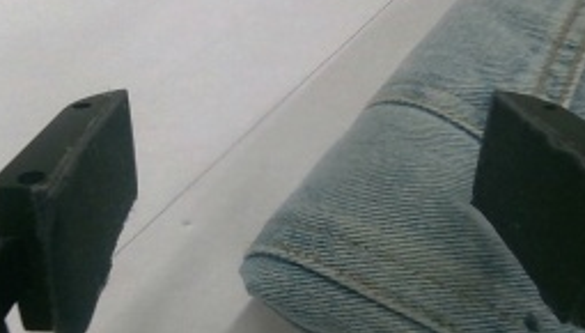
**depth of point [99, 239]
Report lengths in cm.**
~9.2 centimeters

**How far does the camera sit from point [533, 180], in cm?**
~9.5 centimeters

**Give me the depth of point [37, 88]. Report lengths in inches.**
~6.4 inches

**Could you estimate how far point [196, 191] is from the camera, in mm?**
~159 millimeters

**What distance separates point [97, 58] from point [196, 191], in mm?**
~61 millimeters

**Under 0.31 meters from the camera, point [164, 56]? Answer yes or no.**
yes

